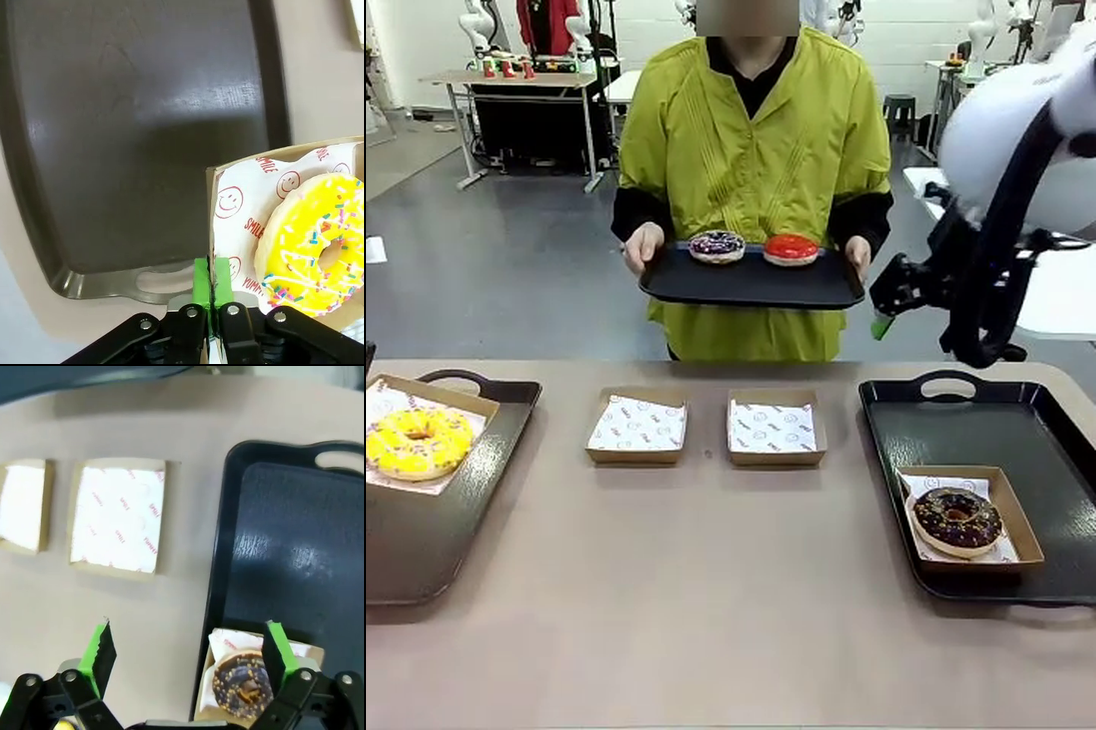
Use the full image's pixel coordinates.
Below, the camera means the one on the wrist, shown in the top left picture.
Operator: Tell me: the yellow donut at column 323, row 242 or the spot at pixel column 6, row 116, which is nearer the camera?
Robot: The yellow donut at column 323, row 242
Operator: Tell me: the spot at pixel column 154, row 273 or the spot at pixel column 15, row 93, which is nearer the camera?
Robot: The spot at pixel column 15, row 93
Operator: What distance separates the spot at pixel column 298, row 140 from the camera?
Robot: About 0.305 meters
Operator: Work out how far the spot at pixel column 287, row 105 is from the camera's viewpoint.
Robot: About 0.280 meters
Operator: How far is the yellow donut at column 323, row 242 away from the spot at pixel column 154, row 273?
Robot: About 0.221 meters
